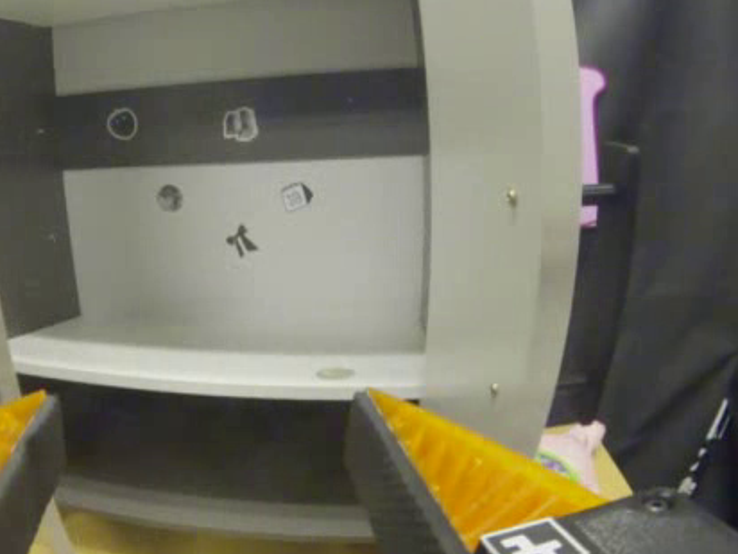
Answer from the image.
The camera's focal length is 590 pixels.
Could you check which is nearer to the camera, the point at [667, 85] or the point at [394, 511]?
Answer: The point at [394, 511].
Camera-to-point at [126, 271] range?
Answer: 32.7 inches.
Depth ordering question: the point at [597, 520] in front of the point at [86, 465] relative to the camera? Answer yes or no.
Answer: Yes.
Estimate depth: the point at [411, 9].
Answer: 26.7 inches.
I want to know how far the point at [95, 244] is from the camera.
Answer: 32.0 inches.
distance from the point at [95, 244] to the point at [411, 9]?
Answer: 23.3 inches.
